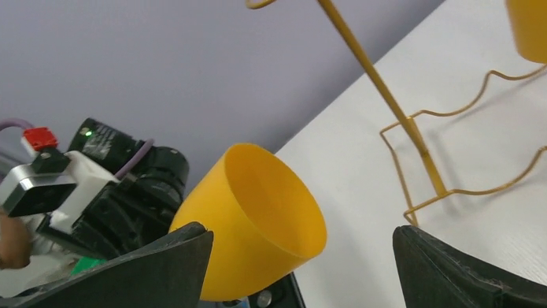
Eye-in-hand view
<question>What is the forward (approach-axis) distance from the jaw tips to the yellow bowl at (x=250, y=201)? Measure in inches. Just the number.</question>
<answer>2.3</answer>
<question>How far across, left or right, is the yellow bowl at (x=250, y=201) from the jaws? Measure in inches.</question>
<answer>1.4 to the left</answer>
